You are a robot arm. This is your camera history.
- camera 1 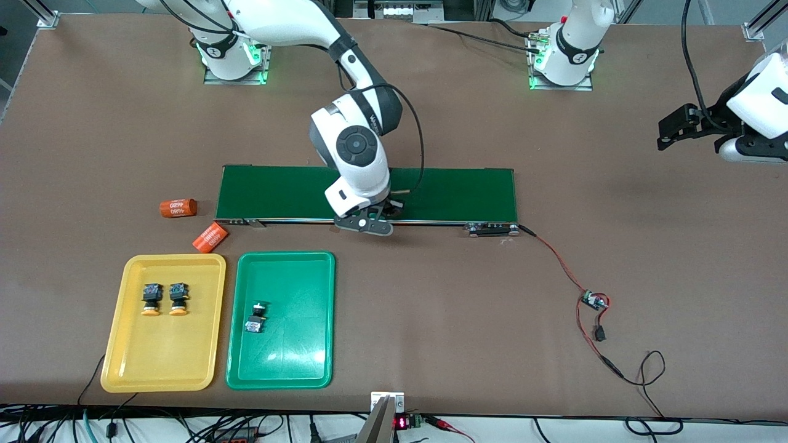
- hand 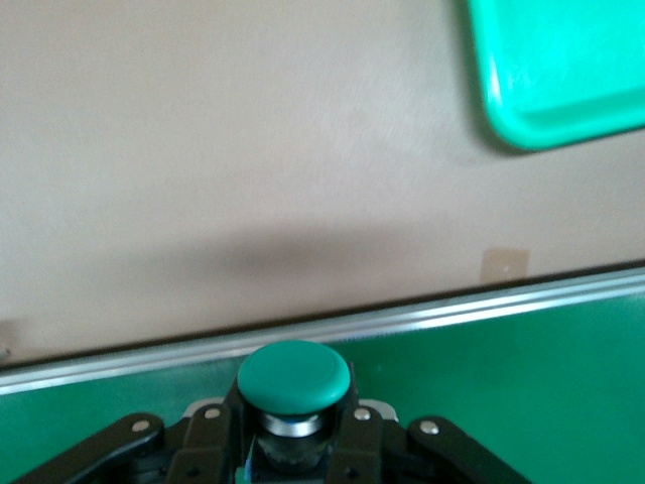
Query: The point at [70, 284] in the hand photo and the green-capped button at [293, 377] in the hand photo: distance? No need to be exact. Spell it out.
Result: twenty-one centimetres
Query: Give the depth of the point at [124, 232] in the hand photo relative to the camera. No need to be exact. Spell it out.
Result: twenty-six centimetres
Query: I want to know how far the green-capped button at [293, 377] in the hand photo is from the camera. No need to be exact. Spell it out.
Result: thirteen centimetres
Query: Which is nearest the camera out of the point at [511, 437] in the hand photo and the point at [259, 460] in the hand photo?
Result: the point at [259, 460] in the hand photo
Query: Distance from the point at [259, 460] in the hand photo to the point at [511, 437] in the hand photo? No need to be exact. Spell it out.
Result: thirteen centimetres
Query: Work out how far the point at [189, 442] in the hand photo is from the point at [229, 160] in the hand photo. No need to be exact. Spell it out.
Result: eighteen centimetres
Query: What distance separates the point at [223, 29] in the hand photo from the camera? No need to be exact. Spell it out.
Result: twenty-three centimetres
